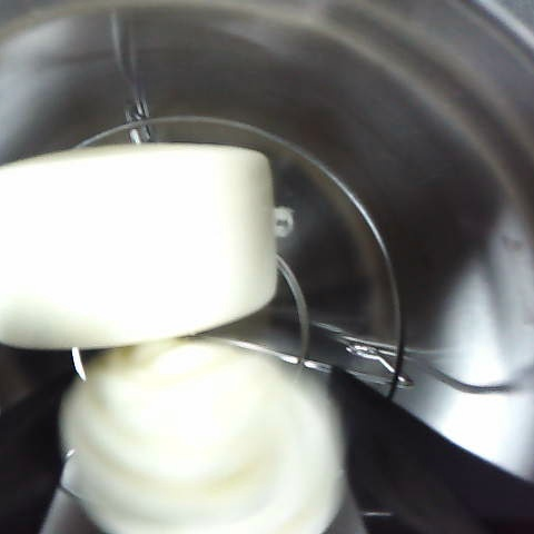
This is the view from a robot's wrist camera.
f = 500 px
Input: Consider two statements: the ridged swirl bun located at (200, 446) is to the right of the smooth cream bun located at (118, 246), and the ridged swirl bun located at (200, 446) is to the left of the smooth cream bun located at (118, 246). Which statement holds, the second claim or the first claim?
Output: the first claim
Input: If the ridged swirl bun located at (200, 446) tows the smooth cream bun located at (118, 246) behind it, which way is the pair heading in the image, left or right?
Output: right
